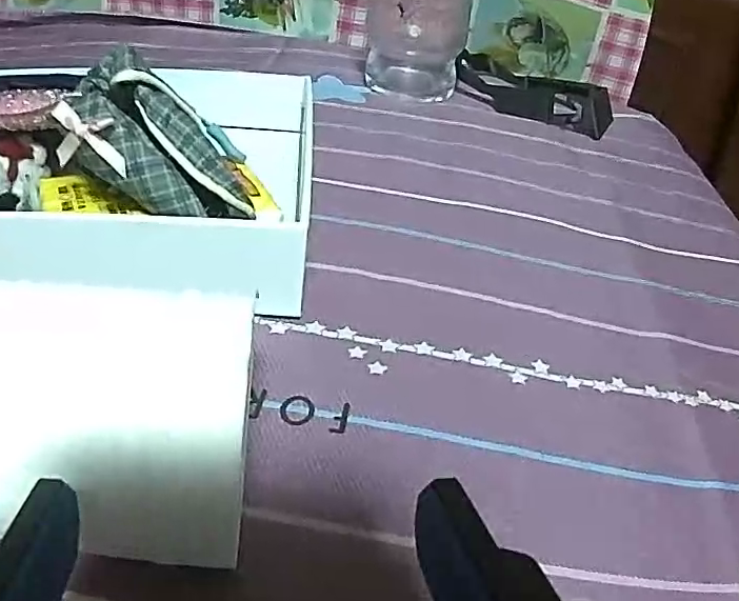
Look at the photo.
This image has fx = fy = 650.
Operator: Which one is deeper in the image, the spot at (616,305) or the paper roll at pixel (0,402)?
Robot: The spot at (616,305) is the farther one.
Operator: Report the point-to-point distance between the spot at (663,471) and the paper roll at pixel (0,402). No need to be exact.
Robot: 21 centimetres or so.
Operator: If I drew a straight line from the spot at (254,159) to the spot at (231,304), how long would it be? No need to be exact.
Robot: They're about 23 centimetres apart.
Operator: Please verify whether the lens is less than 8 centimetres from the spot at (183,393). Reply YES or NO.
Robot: NO
